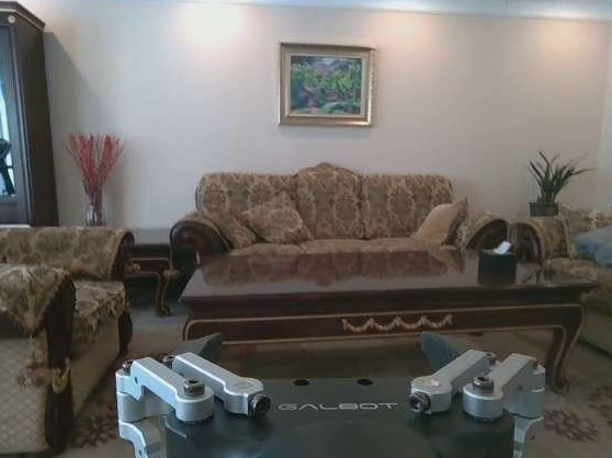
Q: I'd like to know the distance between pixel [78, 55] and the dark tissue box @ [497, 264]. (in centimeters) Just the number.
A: 318
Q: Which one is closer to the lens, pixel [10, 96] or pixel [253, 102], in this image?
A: pixel [10, 96]
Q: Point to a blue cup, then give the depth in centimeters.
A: can't see any blue cup
